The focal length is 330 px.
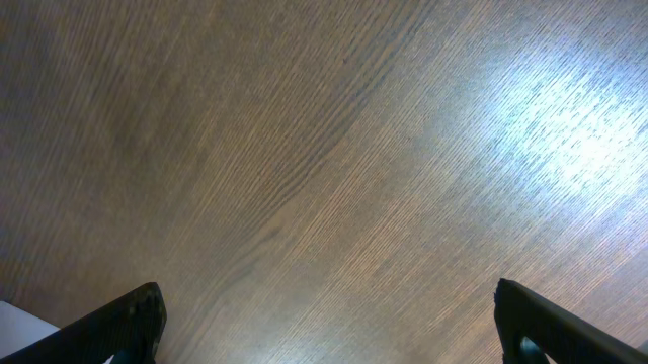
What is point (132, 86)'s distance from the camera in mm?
261

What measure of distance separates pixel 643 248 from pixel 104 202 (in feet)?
1.616

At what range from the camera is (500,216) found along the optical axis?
291 mm

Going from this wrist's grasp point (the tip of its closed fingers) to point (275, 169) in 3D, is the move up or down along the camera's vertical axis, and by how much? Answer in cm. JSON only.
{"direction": "up", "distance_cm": 4.5}

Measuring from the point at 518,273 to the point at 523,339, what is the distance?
0.891 ft

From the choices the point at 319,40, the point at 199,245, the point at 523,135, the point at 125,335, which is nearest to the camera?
the point at 125,335

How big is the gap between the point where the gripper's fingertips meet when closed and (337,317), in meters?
0.257

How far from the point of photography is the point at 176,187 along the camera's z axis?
0.943 ft

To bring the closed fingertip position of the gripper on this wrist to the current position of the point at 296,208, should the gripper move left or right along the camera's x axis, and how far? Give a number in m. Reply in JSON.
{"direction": "left", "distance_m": 0.022}

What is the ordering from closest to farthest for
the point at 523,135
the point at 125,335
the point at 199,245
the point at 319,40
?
the point at 125,335, the point at 319,40, the point at 523,135, the point at 199,245

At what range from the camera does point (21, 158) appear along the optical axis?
0.925ft

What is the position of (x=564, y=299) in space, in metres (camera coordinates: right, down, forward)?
(0.239, 0.117, 0.319)

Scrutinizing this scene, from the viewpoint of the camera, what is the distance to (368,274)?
31.2 centimetres

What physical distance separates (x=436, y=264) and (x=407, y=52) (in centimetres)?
19.1

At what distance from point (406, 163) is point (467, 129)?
5.5 cm

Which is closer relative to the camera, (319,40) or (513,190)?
(319,40)

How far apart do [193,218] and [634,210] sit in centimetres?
39.2

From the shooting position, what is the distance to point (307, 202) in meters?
0.290

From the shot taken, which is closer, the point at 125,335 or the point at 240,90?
the point at 125,335

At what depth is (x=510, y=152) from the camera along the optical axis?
0.894ft

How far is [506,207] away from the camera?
0.289 m

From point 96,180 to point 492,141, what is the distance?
13.42 inches

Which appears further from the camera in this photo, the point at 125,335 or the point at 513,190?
the point at 513,190

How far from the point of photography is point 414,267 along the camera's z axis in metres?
0.309

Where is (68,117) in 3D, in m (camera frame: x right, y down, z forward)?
(-0.210, -0.052, 0.270)

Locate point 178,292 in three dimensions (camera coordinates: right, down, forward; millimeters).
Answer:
(-141, 111, 323)

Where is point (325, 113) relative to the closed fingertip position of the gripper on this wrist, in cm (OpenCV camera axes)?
(0.4, -8.9, 17.0)
